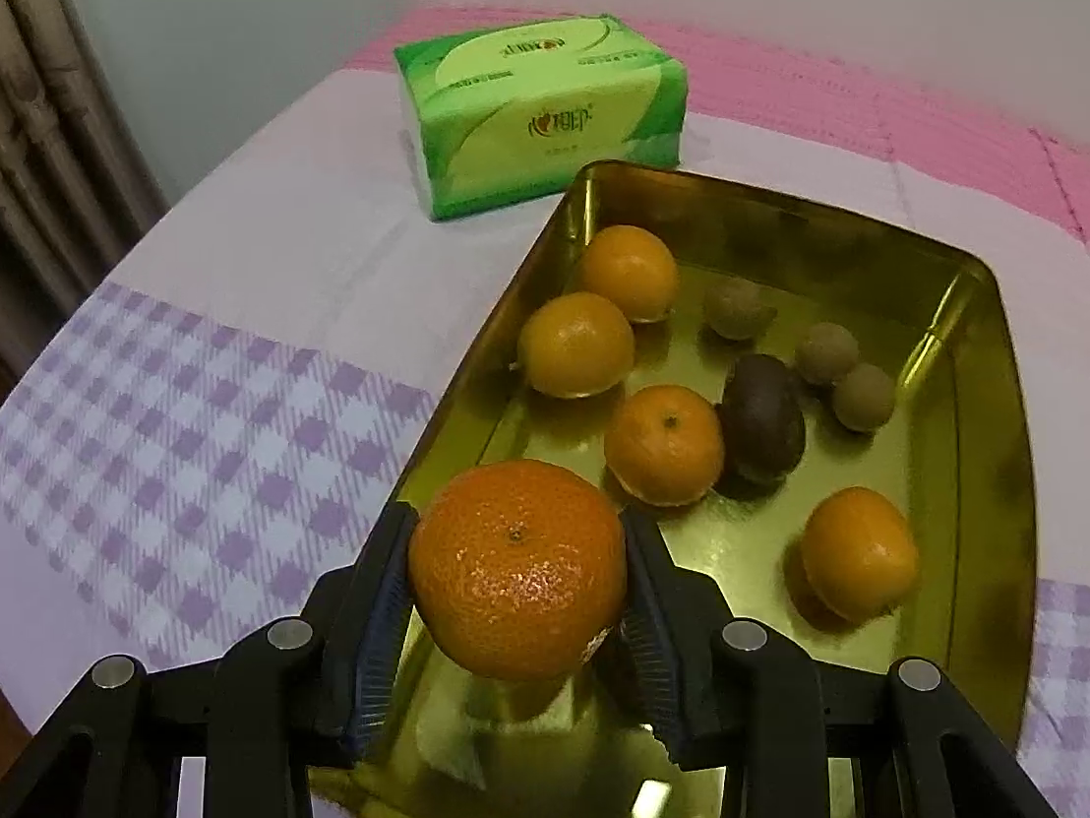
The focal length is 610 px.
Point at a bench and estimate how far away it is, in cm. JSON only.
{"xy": [197, 423], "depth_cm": 22.7}
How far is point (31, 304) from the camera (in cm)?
78.7
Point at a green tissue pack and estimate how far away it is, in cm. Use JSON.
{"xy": [540, 122], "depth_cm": 26.4}
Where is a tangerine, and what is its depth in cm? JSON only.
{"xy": [516, 570], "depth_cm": 9.3}
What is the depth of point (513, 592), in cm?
9.1
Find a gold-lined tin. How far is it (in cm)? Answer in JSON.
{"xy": [994, 442], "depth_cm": 15.7}
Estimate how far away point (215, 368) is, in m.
0.245
